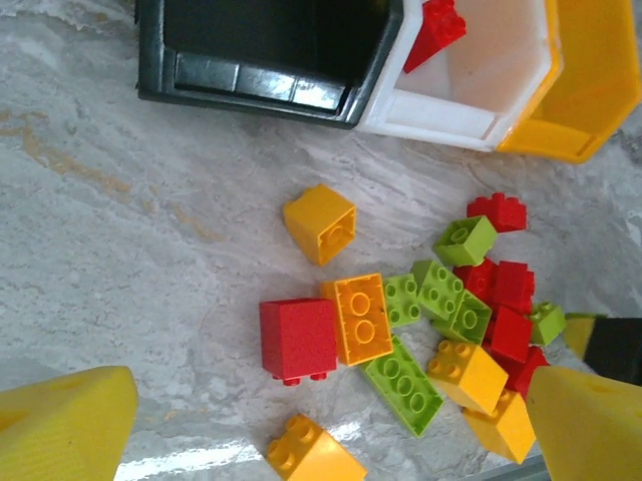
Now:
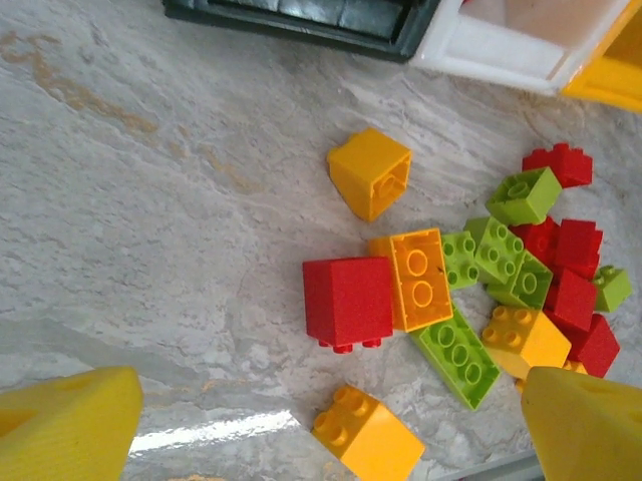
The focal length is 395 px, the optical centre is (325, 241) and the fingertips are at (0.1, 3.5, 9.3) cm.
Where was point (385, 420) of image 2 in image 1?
[329, 446]
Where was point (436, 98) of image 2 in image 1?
[386, 154]
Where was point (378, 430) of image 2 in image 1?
[322, 456]
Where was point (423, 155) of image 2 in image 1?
[373, 205]
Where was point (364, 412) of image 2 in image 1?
[310, 439]
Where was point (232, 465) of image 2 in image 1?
out of view
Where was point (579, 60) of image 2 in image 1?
[508, 123]
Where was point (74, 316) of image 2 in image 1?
[50, 354]
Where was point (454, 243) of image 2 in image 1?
[398, 284]
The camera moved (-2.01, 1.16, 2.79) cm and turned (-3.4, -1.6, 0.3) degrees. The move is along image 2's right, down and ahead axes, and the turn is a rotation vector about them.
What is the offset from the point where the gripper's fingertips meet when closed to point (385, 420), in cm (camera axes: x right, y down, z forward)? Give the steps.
Match in image 1: (329, 446)
Lens distortion: small
With the camera's turn undone = (329, 446) rotated by (3.4, 1.6, -0.3) degrees = (341, 417)
Shift in x = 341 - 385 = -44 px
Pixels from centre = 341 - 325 = 16 px
Depth = (focal length * move right - pixels from centre * move ahead) / shift = (395 * (-2.01) - 16 * 2.79) / (-44) = (-793.95 - 44.64) / (-44) = -838.59 / (-44) = 19.1 cm
Right of the camera = (x - centre x) * depth / focal length = (385 - 325) * 19.1 / 395 = 2.9 cm
Down from the camera = (y - centre y) * depth / focal length = (420 - 241) * 19.1 / 395 = 8.7 cm
Offset = (right, down, depth) - fingertips = (2.9, 8.7, 19.1) - (0.1, 3.5, 9.3) = (2.8, 5.2, 9.8) cm
Between the fingers? no
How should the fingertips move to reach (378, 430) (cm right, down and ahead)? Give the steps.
Match in image 1: (322, 456)
Lens distortion: small
With the camera's turn undone = (322, 456) rotated by (3.4, 1.6, -0.3) degrees = (334, 427)
Shift in x = 334 - 378 = -44 px
Pixels from centre = 334 - 325 = 9 px
Depth = (focal length * move right - pixels from centre * move ahead) / shift = (395 * (-2.01) - 9 * 2.79) / (-44) = (-793.95 - 25.11) / (-44) = -819.06 / (-44) = 18.6 cm
Right of the camera = (x - centre x) * depth / focal length = (378 - 325) * 18.6 / 395 = 2.5 cm
Down from the camera = (y - centre y) * depth / focal length = (430 - 241) * 18.6 / 395 = 8.9 cm
Offset = (right, down, depth) - fingertips = (2.5, 8.9, 18.6) - (0.1, 3.5, 9.3) = (2.4, 5.4, 9.3) cm
Between the fingers? no
